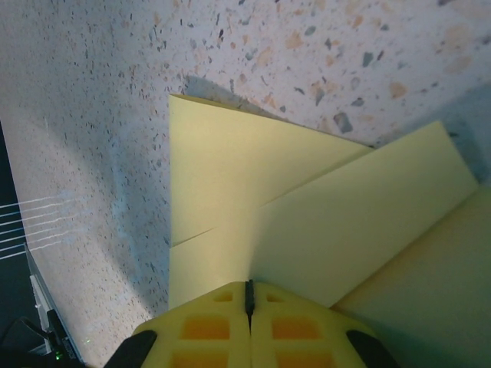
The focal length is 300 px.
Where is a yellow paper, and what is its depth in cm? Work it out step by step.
Pixel: (312, 243)
Opposite edges: (297, 189), (346, 293)
Size in the image = √((346 - 297)² + (293 - 189)²) = 115 px
True size ≈ 2.7 cm
Distance from the camera = focal length × true size / size in the image = 300 × 2.7 / 115 = 7.0 cm
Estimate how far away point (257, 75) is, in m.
0.077
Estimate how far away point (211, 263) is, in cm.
11.0
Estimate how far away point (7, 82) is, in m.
0.367
